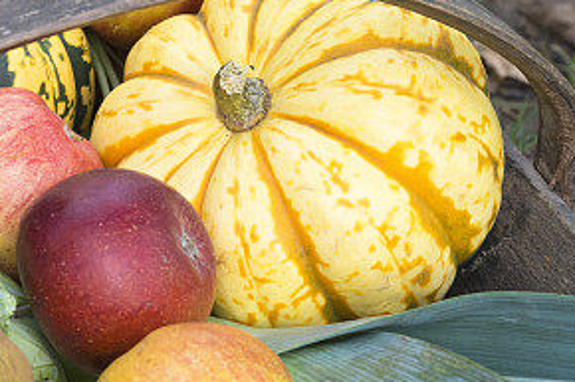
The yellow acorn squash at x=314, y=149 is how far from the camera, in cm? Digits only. 71.0
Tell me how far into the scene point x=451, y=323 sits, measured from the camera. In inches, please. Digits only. 27.1
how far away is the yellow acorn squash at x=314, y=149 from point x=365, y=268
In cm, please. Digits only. 5.2
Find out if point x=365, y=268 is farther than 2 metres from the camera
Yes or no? No
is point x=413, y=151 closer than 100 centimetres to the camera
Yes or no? Yes
